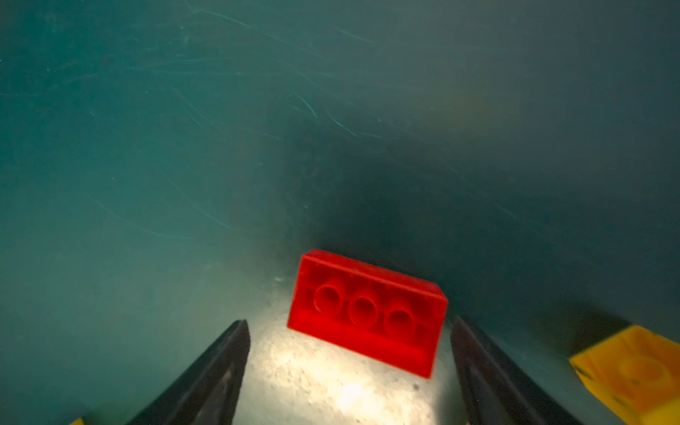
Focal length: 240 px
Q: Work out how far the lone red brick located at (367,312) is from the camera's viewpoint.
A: 10.3 cm
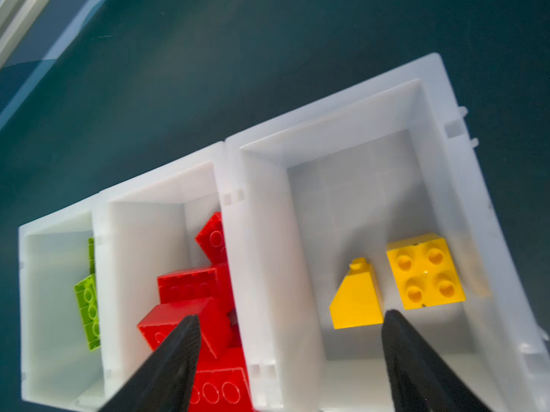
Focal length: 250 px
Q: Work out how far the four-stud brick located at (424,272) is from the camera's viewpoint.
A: 14.4 cm
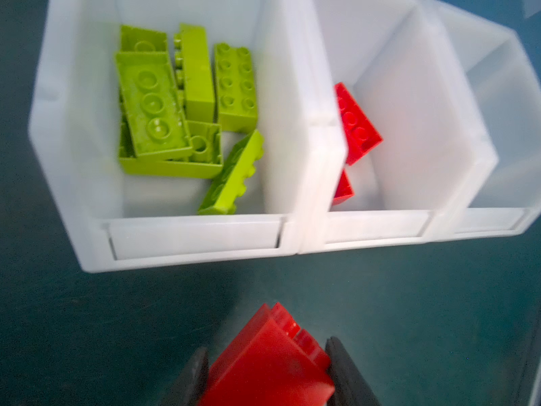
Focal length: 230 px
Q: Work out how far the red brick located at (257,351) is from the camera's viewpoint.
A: 6.9 cm
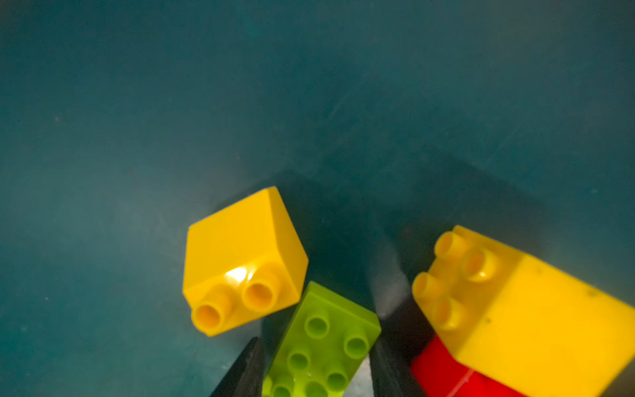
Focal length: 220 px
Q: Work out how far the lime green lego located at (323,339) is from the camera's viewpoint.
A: 8.3 cm
